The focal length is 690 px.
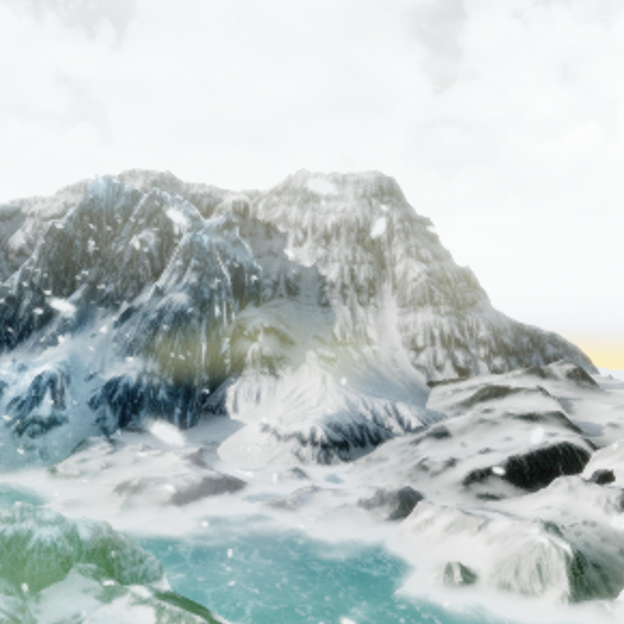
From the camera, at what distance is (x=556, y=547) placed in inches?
244

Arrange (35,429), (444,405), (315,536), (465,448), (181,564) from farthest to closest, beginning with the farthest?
(444,405) > (35,429) > (465,448) > (315,536) > (181,564)

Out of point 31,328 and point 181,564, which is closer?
point 181,564

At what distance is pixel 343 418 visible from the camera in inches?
451

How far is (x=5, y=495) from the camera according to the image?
8820mm

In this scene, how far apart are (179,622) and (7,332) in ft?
35.4

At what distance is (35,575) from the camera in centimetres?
536

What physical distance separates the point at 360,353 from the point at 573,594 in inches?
364

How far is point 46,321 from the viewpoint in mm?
14165

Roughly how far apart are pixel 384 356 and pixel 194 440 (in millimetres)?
5220

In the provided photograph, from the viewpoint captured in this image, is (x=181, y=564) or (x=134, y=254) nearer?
(x=181, y=564)

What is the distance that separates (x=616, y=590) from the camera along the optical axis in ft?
20.4

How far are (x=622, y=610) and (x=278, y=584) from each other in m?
3.20

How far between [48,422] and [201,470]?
3199 mm

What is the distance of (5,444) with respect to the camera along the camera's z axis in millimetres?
9951

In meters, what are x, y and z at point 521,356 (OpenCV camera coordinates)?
(4.67, 1.09, 15.96)

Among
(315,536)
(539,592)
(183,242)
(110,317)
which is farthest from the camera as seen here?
(183,242)

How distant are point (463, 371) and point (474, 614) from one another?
914 cm

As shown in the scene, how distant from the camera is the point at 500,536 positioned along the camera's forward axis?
22.2 ft

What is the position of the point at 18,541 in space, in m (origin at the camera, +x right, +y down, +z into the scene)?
(-2.53, 1.97, 5.52)

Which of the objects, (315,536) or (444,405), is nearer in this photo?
(315,536)

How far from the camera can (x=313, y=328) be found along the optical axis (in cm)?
1542

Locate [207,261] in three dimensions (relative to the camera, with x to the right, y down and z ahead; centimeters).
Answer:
(-232, -103, 1516)
